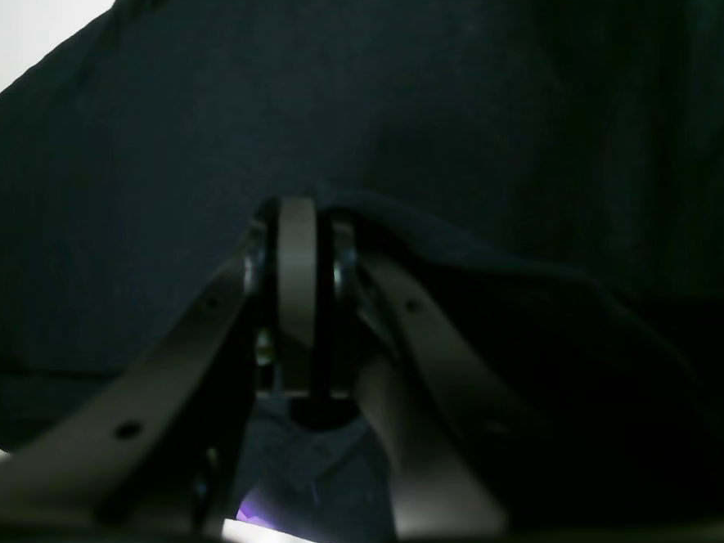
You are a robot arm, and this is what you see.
1. Could you estimate how far the surface at <485, 158> is from the camera in centimeters? Roughly is fine. Spell it out.
sixteen centimetres
2. Compare the depth of the surface at <246, 150> and the surface at <356, 58>. Which is farther?
the surface at <246, 150>
3. Which is closer to the camera if you compare the surface at <167, 125> and the T-shirt @ <441, 116>?
the T-shirt @ <441, 116>
4. How far does the surface at <72, 244> lie from the point of view of this shot in centimeters? Roughly is fine. Spell it out.
thirty-two centimetres
